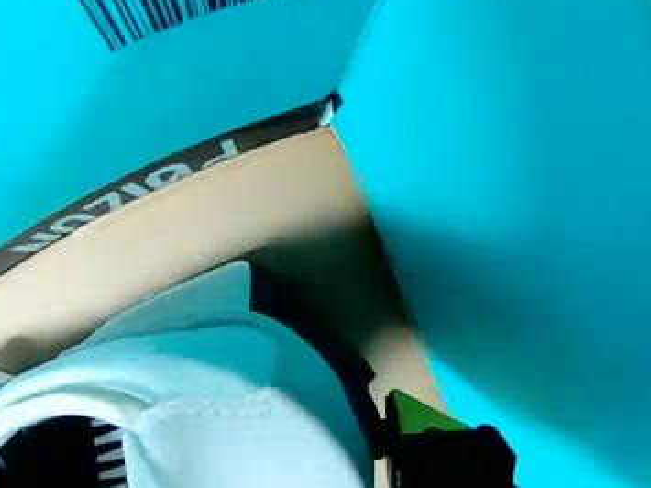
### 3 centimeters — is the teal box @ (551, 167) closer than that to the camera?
no

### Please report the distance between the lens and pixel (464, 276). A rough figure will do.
about 10 centimeters

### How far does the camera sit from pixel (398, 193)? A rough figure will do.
about 13 centimeters

